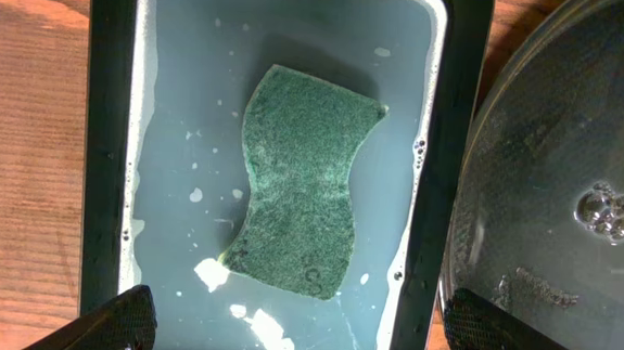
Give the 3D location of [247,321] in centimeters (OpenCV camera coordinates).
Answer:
(-4.1, 9.3, 22.0)

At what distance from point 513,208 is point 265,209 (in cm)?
16.4

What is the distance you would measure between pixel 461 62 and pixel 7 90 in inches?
9.90

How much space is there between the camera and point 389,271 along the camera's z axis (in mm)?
226

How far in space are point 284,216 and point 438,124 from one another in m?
0.107

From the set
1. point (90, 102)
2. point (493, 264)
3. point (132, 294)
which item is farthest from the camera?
point (493, 264)

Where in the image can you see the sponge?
[304, 181]

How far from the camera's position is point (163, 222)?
205 mm

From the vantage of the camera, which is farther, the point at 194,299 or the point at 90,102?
the point at 194,299

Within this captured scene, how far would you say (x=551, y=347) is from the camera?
0.064m

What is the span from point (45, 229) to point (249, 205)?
124 millimetres

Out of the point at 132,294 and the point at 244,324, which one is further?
the point at 244,324

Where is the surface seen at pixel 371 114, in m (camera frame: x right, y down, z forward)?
(0.031, -0.032, 0.188)

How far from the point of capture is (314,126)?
7.29 inches

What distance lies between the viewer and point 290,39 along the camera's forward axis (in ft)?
0.657

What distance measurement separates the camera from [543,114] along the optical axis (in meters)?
0.228

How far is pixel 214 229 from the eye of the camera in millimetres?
210

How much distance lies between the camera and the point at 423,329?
205mm
